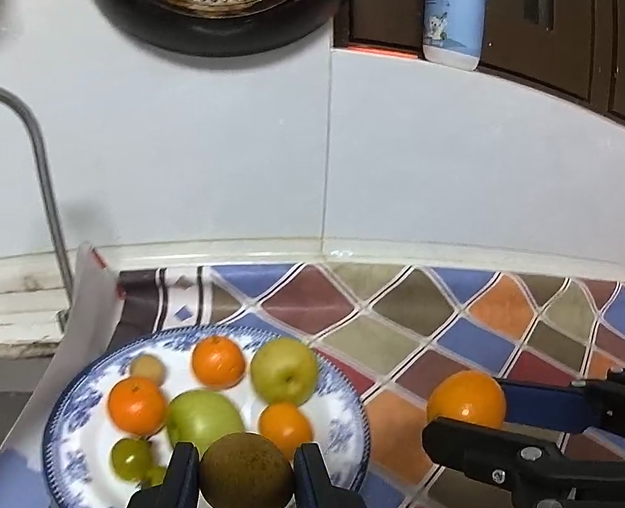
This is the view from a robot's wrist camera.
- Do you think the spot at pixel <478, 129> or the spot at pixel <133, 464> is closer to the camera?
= spot at pixel <133, 464>
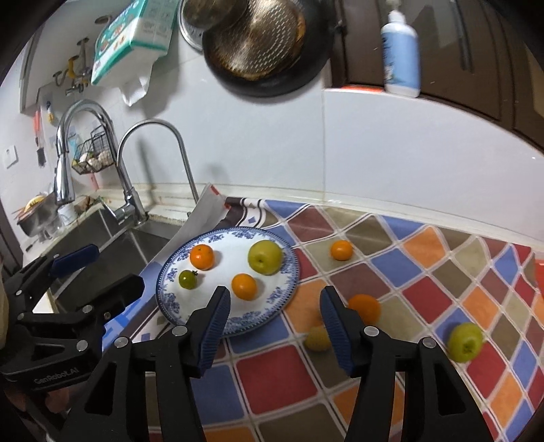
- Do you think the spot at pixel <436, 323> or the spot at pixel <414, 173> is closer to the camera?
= spot at pixel <436, 323>
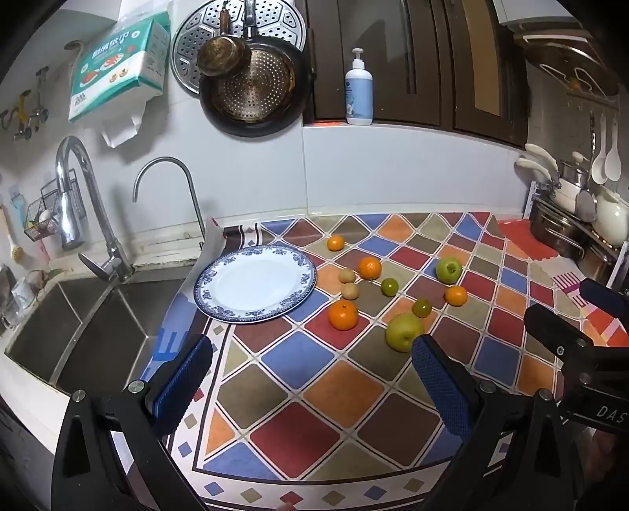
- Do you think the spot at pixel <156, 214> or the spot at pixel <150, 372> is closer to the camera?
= spot at pixel <150, 372>
